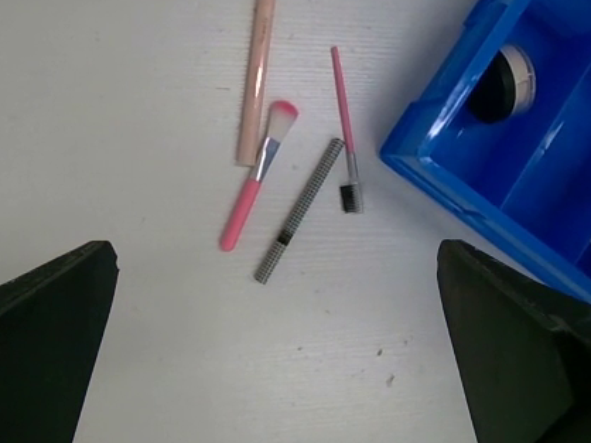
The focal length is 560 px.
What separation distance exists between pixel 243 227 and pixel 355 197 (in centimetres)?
9.3

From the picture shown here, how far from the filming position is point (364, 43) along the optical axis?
0.43 metres

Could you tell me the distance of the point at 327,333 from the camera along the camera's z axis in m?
0.46

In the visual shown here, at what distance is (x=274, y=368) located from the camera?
454 mm

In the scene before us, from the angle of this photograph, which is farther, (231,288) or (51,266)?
(231,288)

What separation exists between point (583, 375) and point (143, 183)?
1.213 ft

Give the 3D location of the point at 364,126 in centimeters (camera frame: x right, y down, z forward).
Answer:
(5.5, -7.7, 44.5)

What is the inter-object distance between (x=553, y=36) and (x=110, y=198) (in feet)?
1.26

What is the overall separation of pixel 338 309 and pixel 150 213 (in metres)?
0.17

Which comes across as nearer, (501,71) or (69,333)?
(69,333)

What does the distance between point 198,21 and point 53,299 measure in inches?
13.08

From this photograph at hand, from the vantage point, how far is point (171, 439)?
0.44 meters

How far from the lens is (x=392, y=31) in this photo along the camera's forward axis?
1.442 feet

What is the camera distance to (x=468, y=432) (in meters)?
0.51

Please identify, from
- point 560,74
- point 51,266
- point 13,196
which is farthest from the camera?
point 560,74

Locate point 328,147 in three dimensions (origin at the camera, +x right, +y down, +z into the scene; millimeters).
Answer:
(26, -59, 438)

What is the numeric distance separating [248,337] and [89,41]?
253 mm

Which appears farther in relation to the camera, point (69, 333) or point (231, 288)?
point (231, 288)

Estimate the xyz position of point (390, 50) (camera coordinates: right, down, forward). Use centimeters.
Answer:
(7.7, -13.9, 44.1)

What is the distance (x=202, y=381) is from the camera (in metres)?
0.44

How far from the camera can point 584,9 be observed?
16.00 inches

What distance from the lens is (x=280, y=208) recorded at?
437 mm

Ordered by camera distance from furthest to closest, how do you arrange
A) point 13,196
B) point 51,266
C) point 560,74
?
point 560,74 > point 13,196 > point 51,266
